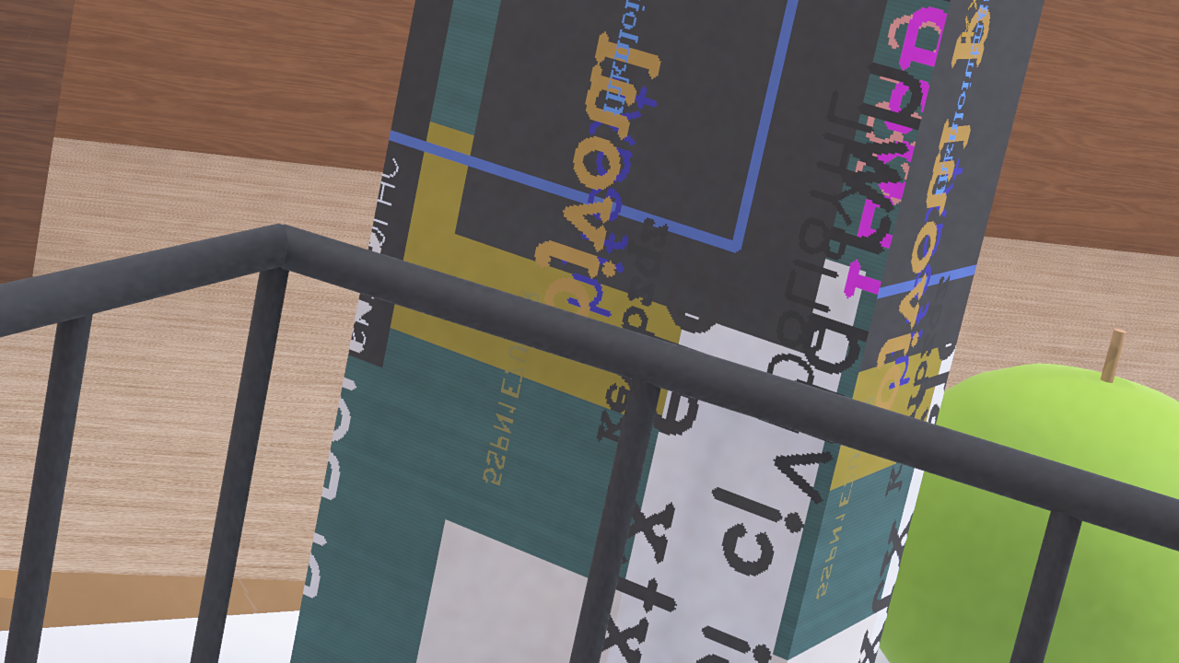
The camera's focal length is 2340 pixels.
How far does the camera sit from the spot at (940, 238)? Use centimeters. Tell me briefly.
Somewhere near 34.0 cm.
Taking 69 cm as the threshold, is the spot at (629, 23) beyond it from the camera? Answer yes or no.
No.
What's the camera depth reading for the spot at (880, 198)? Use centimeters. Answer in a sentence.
I'd estimate 32.3 cm.
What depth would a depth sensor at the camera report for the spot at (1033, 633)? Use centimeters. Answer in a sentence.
Its depth is about 30.3 cm.
